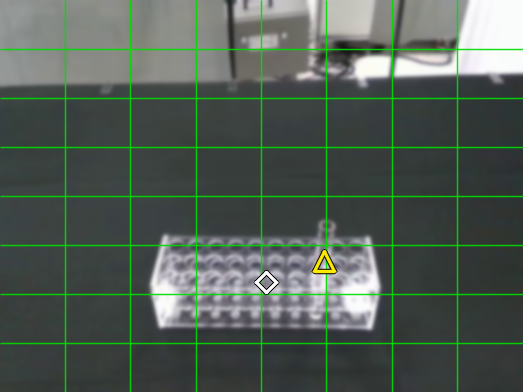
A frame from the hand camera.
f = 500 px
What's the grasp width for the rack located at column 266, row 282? ~104 millimeters
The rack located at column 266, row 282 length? ~245 millimeters
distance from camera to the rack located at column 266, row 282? ~565 millimeters
